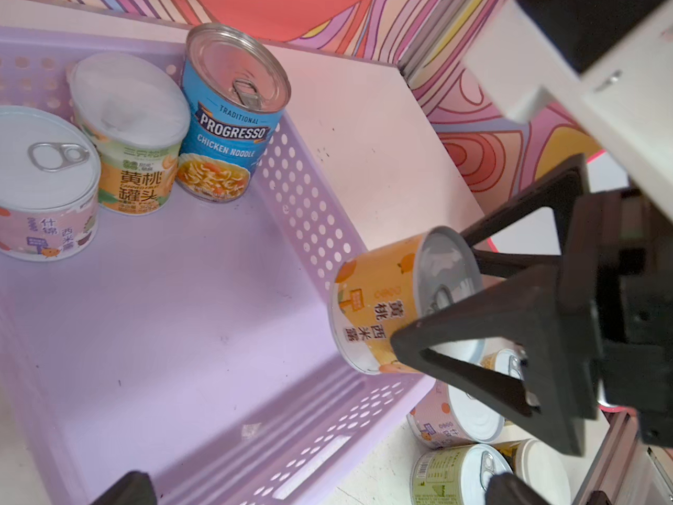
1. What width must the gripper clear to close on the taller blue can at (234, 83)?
0.068 m wide.
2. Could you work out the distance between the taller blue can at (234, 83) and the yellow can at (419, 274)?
The distance is about 0.207 m.
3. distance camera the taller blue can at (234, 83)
That's 0.272 m.
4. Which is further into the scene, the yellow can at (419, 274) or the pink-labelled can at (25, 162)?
The pink-labelled can is more distant.
